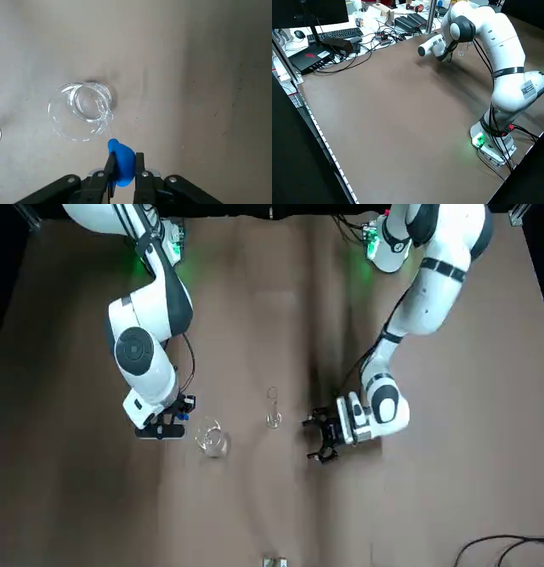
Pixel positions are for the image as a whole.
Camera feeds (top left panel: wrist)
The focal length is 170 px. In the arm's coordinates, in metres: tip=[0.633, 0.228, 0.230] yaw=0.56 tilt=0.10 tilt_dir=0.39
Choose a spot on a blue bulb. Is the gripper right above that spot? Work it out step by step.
Blue bulb: pixel (122, 163)
Going straight down, the gripper lands at: (127, 160)
Error right in the image ≈ -0.005 m
Error up in the image ≈ 0.007 m
Image right, in the arm's axes = (cos(yaw), sin(yaw)) = (cos(0.56), sin(0.56)) = (0.847, 0.531)
Image up, in the arm's axes = (-sin(yaw), cos(yaw)) = (-0.531, 0.847)
Move = error right × image right + error up × image up = -0.005 × (0.847, 0.531) + 0.007 × (-0.531, 0.847) = (-0.008, 0.003) m
Goal = tip + move = (0.633, 0.228) + (-0.008, 0.003) = (0.625, 0.231) m
Distance to move = √((-0.008)² + 0.003²) = 0.009 m
Lined up (within 0.02 m)? 0.009 < 0.02, so yes
